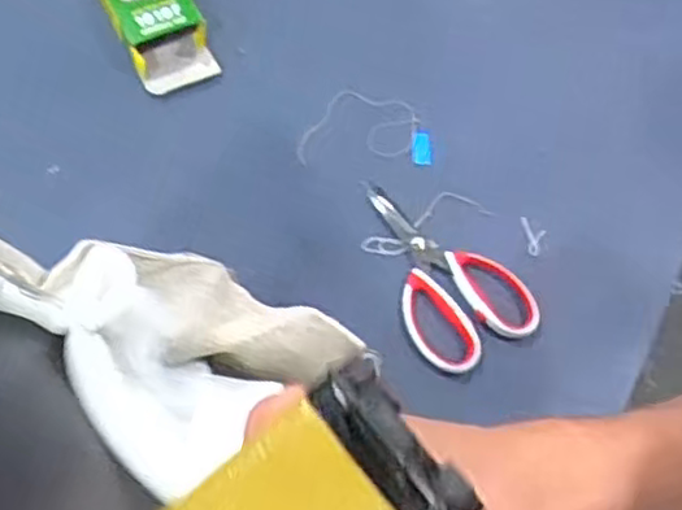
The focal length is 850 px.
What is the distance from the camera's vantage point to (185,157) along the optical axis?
30.99 inches

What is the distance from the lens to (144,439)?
0.516 meters

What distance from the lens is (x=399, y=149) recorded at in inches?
31.45

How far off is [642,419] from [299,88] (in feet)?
1.961

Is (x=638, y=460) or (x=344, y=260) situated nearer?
(x=638, y=460)

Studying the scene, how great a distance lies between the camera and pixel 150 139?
2.577 feet

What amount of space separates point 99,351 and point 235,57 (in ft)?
1.455

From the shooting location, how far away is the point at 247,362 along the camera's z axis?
583mm

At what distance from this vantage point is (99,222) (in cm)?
78.3

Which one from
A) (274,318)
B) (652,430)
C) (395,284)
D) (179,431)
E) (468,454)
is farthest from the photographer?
(395,284)

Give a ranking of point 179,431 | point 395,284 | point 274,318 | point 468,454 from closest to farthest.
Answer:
1. point 468,454
2. point 179,431
3. point 274,318
4. point 395,284

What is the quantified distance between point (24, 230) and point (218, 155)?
19.1 centimetres

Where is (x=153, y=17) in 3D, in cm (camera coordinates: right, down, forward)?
(-18.2, -23.1, 81.3)

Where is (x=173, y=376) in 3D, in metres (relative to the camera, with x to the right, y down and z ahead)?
(-0.109, 0.080, 0.551)

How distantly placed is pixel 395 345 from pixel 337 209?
0.473 feet

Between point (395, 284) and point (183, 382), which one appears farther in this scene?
point (395, 284)

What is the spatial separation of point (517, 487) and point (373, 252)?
1.657 feet

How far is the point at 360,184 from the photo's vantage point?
2.561ft

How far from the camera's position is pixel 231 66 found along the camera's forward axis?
0.837m

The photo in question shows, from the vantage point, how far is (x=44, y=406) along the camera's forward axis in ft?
1.547

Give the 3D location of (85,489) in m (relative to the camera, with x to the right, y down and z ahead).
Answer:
(-0.148, 0.136, 0.490)

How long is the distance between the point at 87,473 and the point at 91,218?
0.344m

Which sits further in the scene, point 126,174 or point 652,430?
point 126,174
